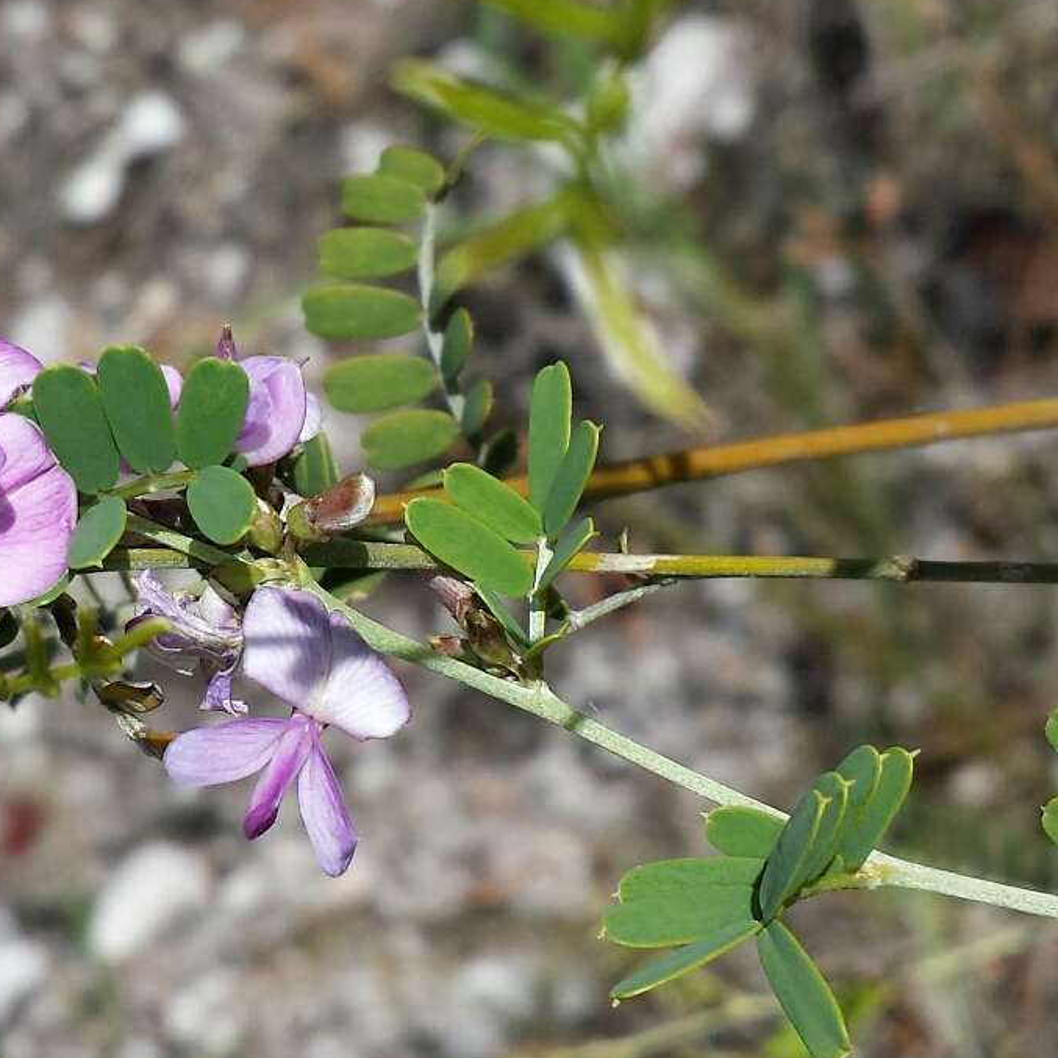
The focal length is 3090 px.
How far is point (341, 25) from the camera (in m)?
0.504
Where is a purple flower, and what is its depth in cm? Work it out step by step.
Pixel: (297, 739)
Edge pixels: (255, 839), (322, 599)
Size in pixels = √((322 - 255)² + (839 - 599)²) = 249 px
Physical size ≈ 1.5 cm
Depth = focal length × physical size / size in pixels = 3090 × 1.5 / 249 = 18.6 cm
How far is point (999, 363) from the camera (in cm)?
44.0
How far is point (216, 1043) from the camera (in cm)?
44.3
